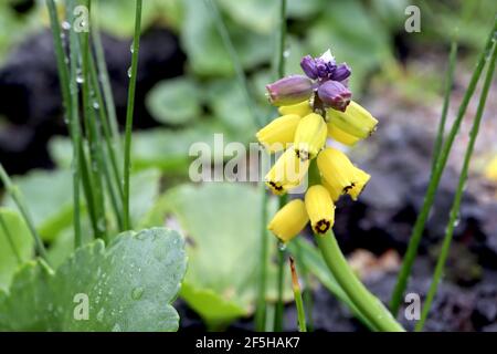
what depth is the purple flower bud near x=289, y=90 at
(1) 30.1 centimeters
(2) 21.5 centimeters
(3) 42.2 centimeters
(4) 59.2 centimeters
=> (2) 21.5 centimeters
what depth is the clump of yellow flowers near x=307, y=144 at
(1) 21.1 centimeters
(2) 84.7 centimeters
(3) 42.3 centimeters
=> (1) 21.1 centimeters
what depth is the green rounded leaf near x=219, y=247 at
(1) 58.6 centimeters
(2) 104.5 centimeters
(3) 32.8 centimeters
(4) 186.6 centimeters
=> (3) 32.8 centimeters
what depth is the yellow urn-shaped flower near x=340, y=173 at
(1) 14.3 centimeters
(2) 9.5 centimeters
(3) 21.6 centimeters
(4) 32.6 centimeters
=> (3) 21.6 centimeters
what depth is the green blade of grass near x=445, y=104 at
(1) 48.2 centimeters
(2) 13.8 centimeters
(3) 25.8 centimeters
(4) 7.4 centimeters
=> (3) 25.8 centimeters
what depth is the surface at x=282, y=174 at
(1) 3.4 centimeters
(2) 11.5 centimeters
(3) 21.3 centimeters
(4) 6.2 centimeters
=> (3) 21.3 centimeters
